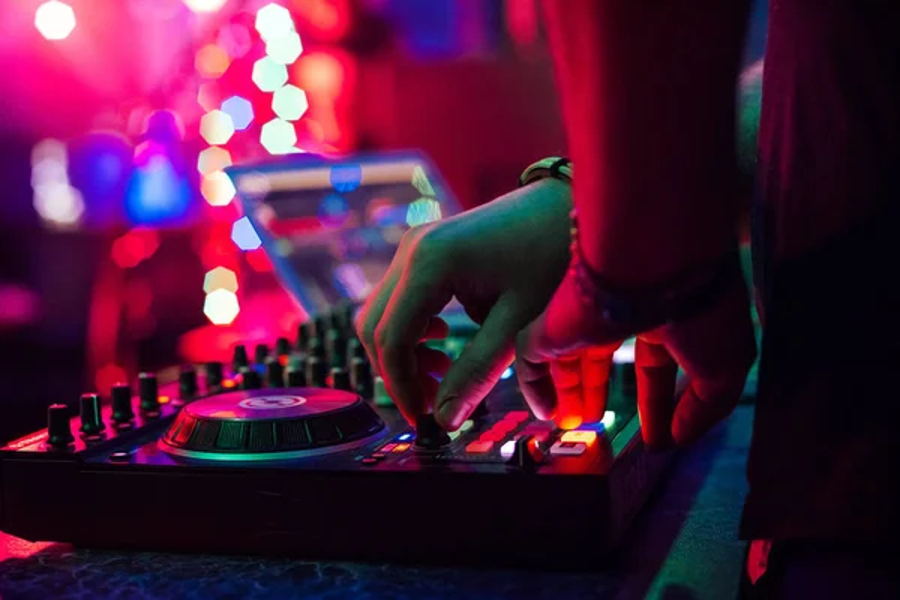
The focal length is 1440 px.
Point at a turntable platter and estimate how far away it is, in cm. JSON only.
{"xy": [270, 425], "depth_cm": 94.8}
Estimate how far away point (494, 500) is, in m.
0.86
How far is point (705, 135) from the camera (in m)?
0.74
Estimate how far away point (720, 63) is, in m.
0.73
